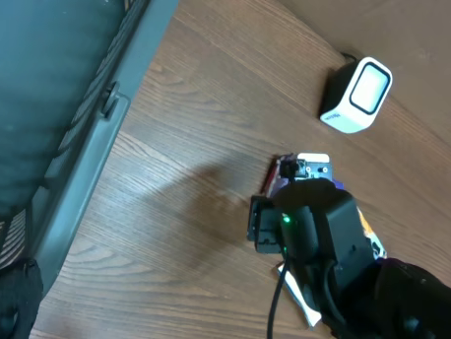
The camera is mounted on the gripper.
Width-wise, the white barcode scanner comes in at 10.9 cm.
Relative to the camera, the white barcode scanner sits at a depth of 57.4 cm.
